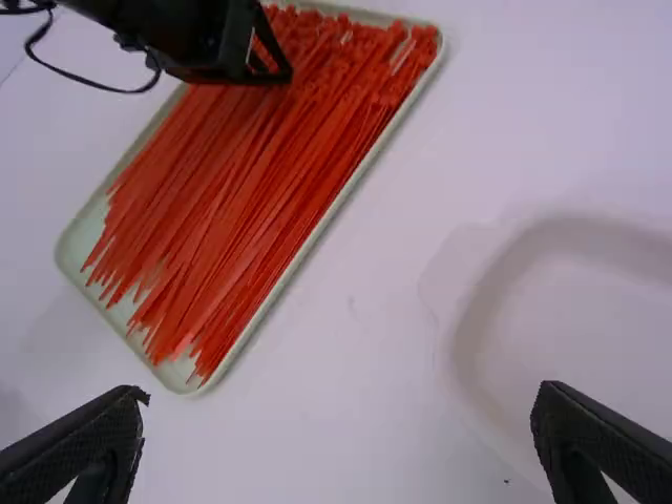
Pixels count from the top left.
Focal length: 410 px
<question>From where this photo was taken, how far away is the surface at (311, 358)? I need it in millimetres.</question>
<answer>Estimated at 293 millimetres.</answer>
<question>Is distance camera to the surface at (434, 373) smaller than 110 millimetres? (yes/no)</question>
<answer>no</answer>
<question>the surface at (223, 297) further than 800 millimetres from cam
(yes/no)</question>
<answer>no</answer>
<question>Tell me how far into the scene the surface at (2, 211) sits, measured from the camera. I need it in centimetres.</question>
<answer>About 49.9 centimetres.</answer>
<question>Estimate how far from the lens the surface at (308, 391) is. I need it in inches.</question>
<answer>It's about 11.2 inches away.</answer>
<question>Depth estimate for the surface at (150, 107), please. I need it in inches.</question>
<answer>Its depth is about 18.5 inches.</answer>
